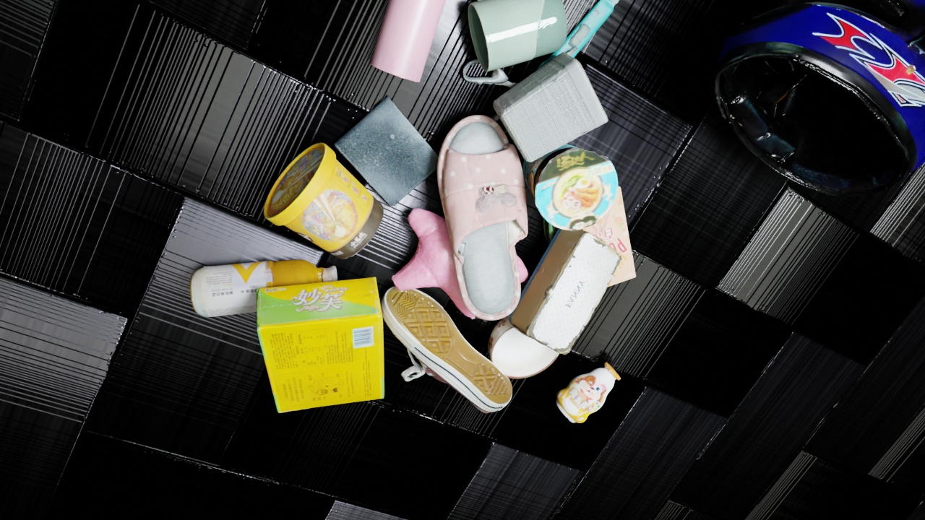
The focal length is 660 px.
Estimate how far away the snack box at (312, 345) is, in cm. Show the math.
Edges: (320, 282), (320, 407)
Real size ~ 17.2 cm
Apparent size = 407 - 282 = 125 px
Depth = focal length * real size / apparent size = 660 * 17.2 / 125 = 90.8 cm
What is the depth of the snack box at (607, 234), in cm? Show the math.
Edges: (618, 187), (634, 278)
Real size ~ 13.9 cm
Apparent size = sqrt((634 - 618)**2 + (278 - 187)**2) = 92 px
Depth = focal length * real size / apparent size = 660 * 13.9 / 92 = 99.7 cm
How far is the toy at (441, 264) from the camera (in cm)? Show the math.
Edges: (408, 223), (528, 272)
Real size ~ 18.3 cm
Apparent size = sqrt((528 - 408)**2 + (272 - 223)**2) = 130 px
Depth = focal length * real size / apparent size = 660 * 18.3 / 130 = 92.9 cm
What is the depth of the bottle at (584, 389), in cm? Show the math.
Edges: (562, 414), (615, 369)
Real size ~ 11.3 cm
Apparent size = sqrt((615 - 562)**2 + (414 - 369)**2) = 70 px
Depth = focal length * real size / apparent size = 660 * 11.3 / 70 = 106.5 cm
